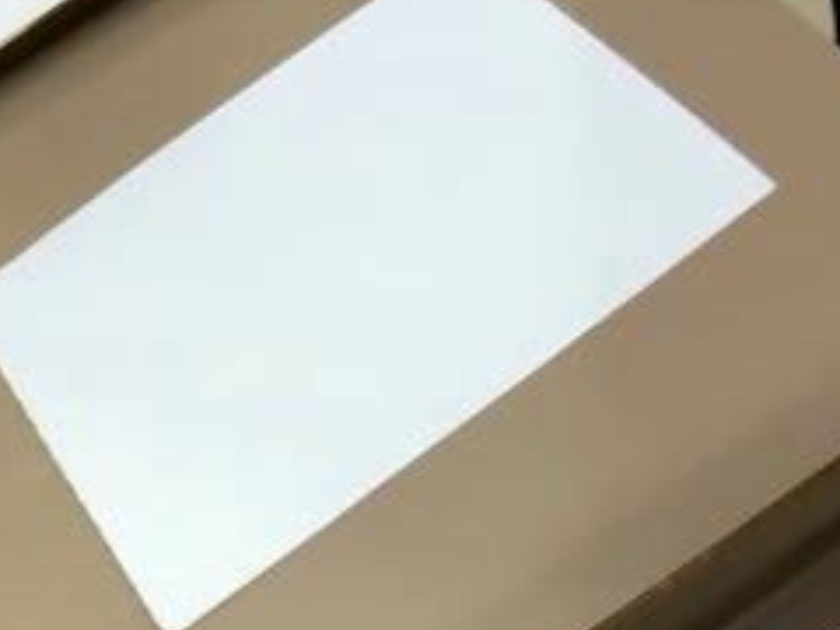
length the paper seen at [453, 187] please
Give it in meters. ~0.300 m.
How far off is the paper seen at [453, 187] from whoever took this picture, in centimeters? ~52.0 cm.
